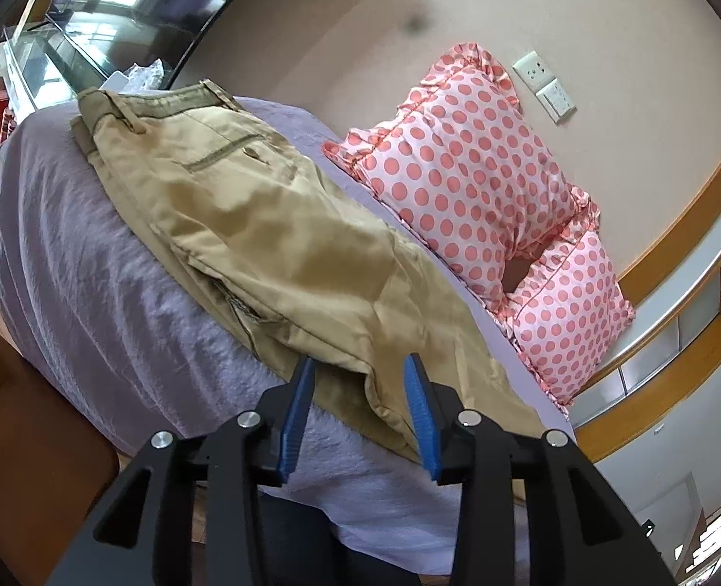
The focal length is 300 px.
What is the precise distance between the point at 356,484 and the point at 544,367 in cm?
63.6

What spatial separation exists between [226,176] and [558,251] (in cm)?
74.0

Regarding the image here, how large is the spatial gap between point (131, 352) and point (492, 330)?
1.836ft

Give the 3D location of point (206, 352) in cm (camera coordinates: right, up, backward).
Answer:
(-7.1, -2.8, -12.3)

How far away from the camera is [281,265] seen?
0.155 m

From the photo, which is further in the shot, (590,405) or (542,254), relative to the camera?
(590,405)

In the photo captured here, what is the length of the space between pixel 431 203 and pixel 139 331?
0.464m

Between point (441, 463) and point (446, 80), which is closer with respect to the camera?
point (441, 463)

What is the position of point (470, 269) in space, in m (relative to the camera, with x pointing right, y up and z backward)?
(0.209, 0.045, -0.538)

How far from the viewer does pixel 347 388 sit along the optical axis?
14.9cm

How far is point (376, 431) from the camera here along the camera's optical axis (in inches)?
5.95

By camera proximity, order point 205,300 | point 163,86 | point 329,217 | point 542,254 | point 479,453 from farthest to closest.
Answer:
point 542,254 > point 163,86 > point 329,217 > point 205,300 > point 479,453

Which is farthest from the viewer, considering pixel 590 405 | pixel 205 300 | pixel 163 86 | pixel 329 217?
pixel 590 405

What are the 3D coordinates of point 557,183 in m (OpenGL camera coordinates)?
(0.444, 0.245, -0.530)

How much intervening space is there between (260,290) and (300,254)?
0.180 ft

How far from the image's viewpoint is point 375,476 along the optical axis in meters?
0.157

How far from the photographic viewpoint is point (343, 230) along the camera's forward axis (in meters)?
0.206

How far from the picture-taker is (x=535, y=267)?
651mm

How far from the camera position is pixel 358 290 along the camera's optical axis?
0.204m

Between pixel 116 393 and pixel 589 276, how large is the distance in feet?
2.758

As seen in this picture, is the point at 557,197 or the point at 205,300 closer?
the point at 205,300

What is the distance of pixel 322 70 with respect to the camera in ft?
1.789

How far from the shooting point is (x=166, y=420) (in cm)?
14.6
